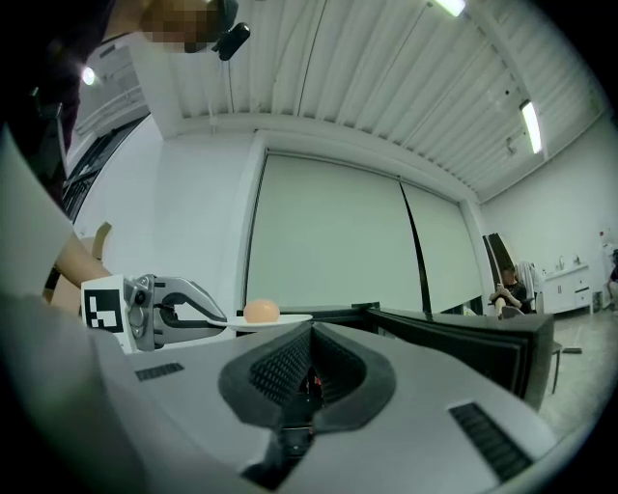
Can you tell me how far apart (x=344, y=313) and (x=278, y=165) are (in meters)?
1.539

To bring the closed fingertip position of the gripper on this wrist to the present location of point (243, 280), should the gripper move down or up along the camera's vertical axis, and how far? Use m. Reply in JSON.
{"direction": "down", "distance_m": 0.178}

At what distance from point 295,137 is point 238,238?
1.266 meters

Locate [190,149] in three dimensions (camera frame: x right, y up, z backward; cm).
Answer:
(-124.2, 101.9, -106.7)

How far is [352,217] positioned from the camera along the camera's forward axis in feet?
4.585

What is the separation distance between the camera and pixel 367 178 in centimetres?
165.7

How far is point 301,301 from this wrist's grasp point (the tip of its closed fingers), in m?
0.998

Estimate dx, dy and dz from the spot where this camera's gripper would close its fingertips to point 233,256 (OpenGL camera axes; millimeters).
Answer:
(-477, 2, -730)

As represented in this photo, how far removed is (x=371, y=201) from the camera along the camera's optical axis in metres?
1.535

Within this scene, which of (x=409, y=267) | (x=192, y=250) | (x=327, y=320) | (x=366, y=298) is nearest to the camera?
(x=327, y=320)

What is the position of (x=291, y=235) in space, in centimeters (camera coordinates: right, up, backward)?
(-16.9, 10.0, -119.0)

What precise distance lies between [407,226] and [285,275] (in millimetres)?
1507

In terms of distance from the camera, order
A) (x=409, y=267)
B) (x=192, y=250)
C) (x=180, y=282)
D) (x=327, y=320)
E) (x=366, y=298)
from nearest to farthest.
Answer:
1. (x=180, y=282)
2. (x=327, y=320)
3. (x=192, y=250)
4. (x=366, y=298)
5. (x=409, y=267)

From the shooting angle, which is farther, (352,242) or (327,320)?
(352,242)

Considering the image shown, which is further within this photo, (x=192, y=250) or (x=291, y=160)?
(x=291, y=160)

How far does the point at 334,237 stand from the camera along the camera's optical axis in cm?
127.8

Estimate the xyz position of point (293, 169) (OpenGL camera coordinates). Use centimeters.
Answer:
(-19.6, 83.4, -142.8)

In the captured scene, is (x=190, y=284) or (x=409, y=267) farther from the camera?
(x=409, y=267)

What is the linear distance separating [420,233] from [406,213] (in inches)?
12.44

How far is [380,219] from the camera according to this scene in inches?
58.54

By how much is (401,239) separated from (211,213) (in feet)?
5.944

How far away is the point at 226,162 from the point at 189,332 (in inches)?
56.32

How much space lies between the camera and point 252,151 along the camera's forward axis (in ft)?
3.821

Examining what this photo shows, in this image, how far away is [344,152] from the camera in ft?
5.037

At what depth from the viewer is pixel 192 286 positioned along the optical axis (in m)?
0.169

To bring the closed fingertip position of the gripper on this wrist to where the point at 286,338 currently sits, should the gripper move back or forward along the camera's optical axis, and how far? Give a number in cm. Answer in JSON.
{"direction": "back", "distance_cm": 2.5}

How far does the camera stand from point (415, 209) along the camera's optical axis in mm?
1704
